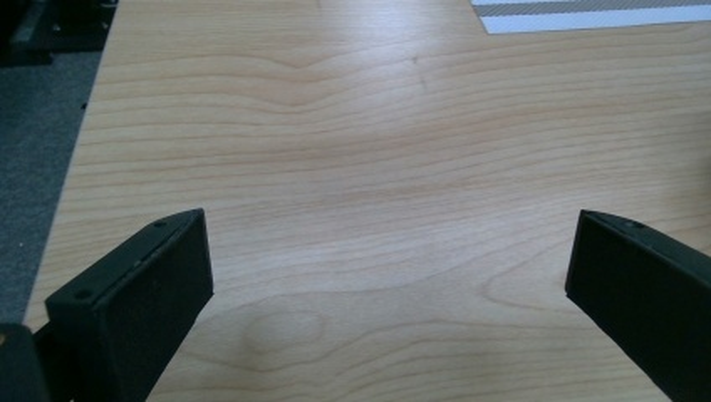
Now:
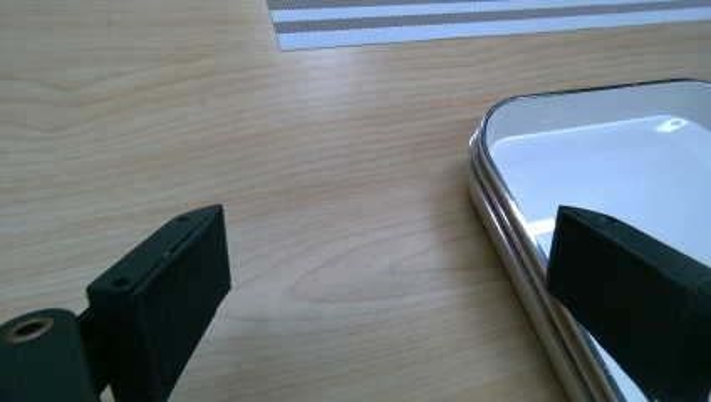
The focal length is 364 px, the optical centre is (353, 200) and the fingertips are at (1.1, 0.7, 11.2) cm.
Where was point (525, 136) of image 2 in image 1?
out of view
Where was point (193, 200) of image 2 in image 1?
[440, 181]
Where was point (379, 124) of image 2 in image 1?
[609, 114]
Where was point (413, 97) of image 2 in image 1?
[637, 87]
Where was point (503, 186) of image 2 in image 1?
out of view
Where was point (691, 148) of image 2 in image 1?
out of view
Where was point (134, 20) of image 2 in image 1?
[341, 2]
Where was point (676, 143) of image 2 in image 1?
out of view
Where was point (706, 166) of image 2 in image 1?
out of view
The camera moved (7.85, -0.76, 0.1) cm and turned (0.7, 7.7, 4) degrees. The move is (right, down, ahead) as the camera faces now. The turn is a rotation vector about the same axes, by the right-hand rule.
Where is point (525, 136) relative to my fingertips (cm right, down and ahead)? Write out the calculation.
In image 1: out of view, so can't triangulate
Estimated depth ≈ 18.1 cm
Right of the camera = (x - centre x) · depth / focal length = (525 - 353) · 18.1 / 364 = 8.6 cm
Down from the camera = (y - centre y) · depth / focal length = (136 - 200) · 18.1 / 364 = -3.2 cm
From the fingertips = (right, down, depth) - fingertips = (8.6, -3.2, 18.1) - (1.1, 0.7, 11.2) = (7.5, -3.9, 6.9) cm
Between the fingers? no
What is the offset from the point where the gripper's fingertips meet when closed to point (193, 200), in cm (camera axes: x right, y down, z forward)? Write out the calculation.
In image 1: (440, 181)
Lens distortion: small
Without the rotation = (440, 181) rotated by (-0.7, -7.7, -4) degrees = (388, 182)
Parallax in x = 388 - 193 = 195 px
Pixels from centre = 388 - 353 = 35 px
Depth = (focal length · move right - pixels from centre · move ahead) / parallax = (364 · 7.85 - 35 · 0.1) / 195 = (2857.4 - 3.5) / 195 = 2853.9 / 195 = 14.6 cm
Right of the camera = (x - centre x) · depth / focal length = (193 - 353) · 14.6 / 364 = -6.4 cm
Down from the camera = (y - centre y) · depth / focal length = (200 - 200) · 14.6 / 364 = 0.0 cm
From the fingertips = (right, down, depth) - fingertips = (-6.4, 0.0, 14.6) - (1.1, 0.7, 11.2) = (-7.5, -0.7, 3.4) cm
Between the fingers? no
